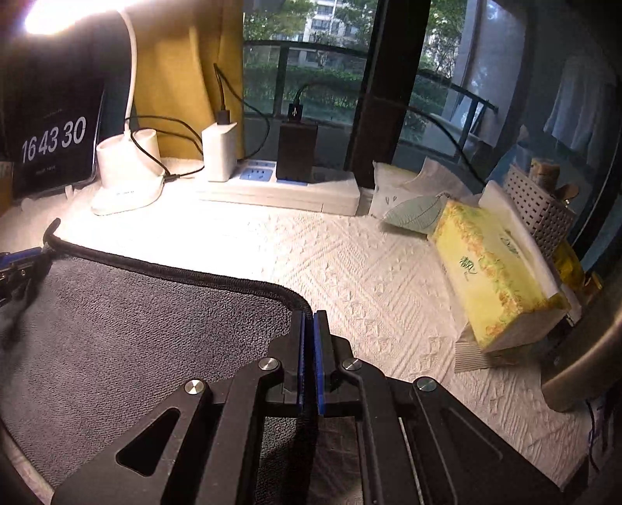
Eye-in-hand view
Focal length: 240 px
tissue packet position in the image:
column 400, row 190
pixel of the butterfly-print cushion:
butterfly-print cushion not found
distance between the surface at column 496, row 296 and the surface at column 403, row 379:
8.2 centimetres
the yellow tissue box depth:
12.2 centimetres
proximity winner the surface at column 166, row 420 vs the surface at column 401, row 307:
the surface at column 166, row 420
